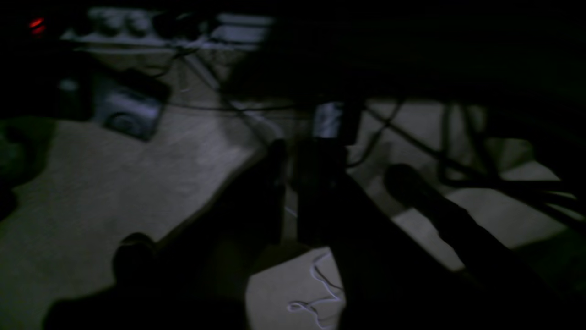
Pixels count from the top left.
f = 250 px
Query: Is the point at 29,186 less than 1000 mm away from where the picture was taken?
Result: Yes
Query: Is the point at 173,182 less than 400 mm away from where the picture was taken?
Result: No
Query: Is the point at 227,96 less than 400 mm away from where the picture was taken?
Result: No
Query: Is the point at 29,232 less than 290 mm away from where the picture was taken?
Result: No
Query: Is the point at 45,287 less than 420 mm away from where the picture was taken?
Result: No
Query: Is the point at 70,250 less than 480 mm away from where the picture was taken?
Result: No
